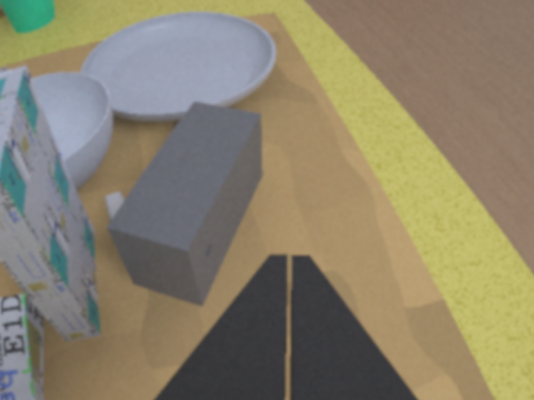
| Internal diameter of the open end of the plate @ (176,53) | 190mm |
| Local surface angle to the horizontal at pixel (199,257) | 90 deg |
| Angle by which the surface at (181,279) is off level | 90 deg |
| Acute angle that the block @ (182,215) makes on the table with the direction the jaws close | 74 deg |
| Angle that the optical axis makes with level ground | 49 deg |
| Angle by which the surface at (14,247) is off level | 90 deg |
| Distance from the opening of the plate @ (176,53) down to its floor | 21mm |
